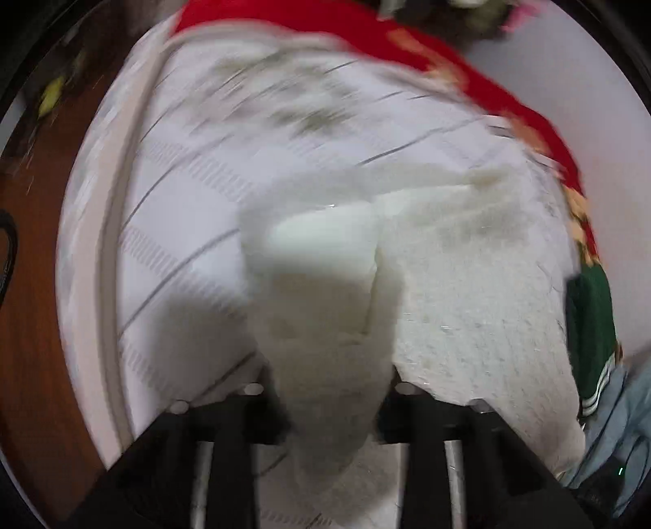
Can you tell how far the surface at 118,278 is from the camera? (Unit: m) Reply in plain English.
The surface at 118,278 sits 0.115 m from the camera.
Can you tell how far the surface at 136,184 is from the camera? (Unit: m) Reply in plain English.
The surface at 136,184 sits 0.133 m from the camera.
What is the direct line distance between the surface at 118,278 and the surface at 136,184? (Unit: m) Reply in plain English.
Measured point to point, the surface at 118,278 and the surface at 136,184 are 0.070 m apart.
